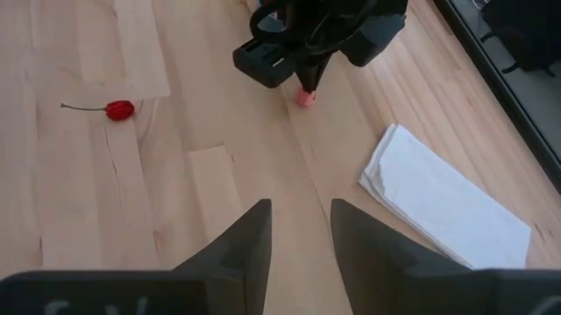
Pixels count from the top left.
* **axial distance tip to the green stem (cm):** 21
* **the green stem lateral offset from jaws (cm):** left by 25
